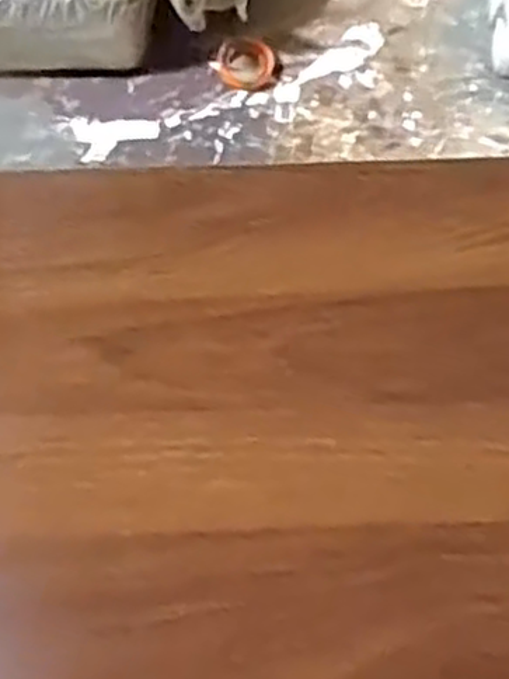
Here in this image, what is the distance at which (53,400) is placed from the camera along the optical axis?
0.497m

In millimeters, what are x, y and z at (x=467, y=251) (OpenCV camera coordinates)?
(121, -51, 543)

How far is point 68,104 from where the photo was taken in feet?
2.251

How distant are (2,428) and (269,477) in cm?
14.0

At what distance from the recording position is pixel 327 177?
1.808 feet

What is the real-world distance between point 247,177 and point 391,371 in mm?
141

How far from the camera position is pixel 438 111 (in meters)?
0.697

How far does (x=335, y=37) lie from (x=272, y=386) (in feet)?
1.094

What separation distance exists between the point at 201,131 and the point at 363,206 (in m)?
0.186

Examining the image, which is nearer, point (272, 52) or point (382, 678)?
point (382, 678)

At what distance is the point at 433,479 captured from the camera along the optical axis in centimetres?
49.3

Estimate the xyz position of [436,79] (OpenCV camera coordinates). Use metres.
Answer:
(0.137, -0.196, 0.708)

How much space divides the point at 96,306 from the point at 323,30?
12.93 inches

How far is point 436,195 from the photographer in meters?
0.551

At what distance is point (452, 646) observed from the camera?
0.456 m

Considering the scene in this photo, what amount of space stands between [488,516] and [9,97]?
1.483 feet

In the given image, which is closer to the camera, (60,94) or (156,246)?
(156,246)

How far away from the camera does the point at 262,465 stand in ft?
1.612

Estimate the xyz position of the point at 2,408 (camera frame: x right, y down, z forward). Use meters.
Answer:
(-0.133, 0.036, 0.495)

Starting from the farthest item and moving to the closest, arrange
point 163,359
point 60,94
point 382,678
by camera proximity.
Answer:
1. point 60,94
2. point 163,359
3. point 382,678

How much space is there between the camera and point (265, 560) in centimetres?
47.2

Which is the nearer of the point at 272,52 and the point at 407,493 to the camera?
the point at 407,493

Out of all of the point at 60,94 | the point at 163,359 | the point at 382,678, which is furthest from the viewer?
the point at 60,94
